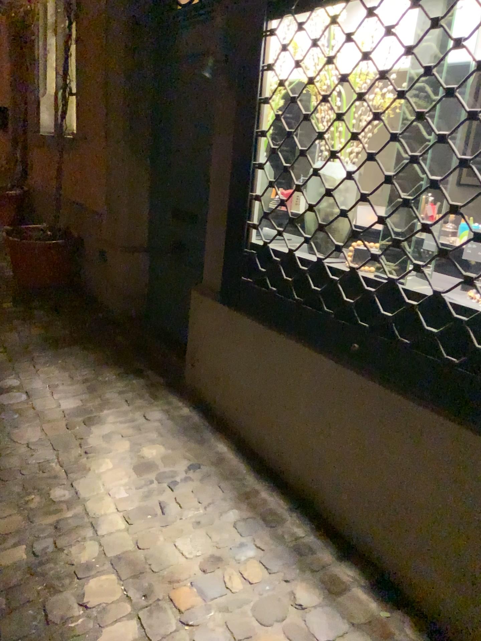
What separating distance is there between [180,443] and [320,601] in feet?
2.99

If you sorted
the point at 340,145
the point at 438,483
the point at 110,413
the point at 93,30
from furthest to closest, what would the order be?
the point at 93,30 > the point at 110,413 > the point at 340,145 > the point at 438,483

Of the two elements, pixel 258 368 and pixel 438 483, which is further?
pixel 258 368

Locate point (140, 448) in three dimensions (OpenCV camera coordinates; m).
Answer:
(-0.42, 0.57, 2.23)

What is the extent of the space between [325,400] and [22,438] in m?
1.27

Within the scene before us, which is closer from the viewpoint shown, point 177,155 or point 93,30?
point 177,155

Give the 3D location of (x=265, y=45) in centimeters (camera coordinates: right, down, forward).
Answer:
(10, -104, 206)

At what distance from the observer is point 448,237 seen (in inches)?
57.9

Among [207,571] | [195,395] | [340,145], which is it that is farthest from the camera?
[195,395]

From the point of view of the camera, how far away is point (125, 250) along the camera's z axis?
3582mm

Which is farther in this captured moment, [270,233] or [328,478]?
[270,233]

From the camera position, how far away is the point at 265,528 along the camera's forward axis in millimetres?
1865

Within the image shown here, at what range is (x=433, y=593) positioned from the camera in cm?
158

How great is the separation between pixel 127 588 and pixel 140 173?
2.50 metres

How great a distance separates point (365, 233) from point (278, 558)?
1.11 metres

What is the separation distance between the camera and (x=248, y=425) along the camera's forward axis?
2.35 m

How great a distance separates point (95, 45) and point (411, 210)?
298cm

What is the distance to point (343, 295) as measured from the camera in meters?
1.85

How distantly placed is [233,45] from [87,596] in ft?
6.71

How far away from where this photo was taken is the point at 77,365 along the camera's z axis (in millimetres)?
2865

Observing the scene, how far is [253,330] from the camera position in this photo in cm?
229

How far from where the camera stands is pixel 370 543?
1785 millimetres

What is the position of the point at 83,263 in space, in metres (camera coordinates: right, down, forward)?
(-1.18, -0.38, 3.98)
